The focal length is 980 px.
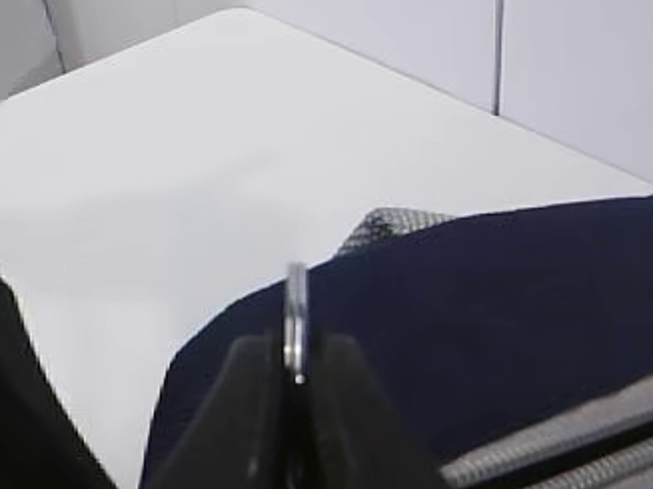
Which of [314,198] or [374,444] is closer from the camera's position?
[374,444]

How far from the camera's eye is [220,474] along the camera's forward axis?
3.38 inches

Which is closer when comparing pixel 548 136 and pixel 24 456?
pixel 24 456

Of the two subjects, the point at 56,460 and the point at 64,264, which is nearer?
the point at 56,460

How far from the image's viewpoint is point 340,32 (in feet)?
2.600

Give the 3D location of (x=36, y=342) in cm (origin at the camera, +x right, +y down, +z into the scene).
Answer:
(-16.3, 5.5, 55.1)

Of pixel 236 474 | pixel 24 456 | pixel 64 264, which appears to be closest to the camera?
pixel 236 474

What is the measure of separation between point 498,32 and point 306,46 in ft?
0.674

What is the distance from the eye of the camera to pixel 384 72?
30.01 inches

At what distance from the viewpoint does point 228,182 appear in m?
0.663

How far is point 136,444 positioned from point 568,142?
34.9 cm

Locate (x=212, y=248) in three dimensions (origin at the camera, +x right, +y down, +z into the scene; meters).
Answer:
(-0.071, 0.002, 0.606)

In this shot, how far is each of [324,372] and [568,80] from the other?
1.841 ft

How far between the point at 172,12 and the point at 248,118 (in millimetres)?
306

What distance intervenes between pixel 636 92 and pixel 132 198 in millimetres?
329

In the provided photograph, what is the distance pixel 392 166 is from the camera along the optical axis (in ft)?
2.165

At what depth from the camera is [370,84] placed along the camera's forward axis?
2.461 feet

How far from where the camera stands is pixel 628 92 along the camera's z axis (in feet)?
1.965

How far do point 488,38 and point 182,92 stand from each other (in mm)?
248

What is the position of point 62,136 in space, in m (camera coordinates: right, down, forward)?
(-0.199, -0.081, 0.732)

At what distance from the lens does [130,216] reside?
0.641 metres

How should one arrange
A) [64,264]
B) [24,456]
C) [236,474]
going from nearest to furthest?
[236,474] < [24,456] < [64,264]

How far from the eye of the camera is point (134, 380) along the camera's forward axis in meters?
0.522
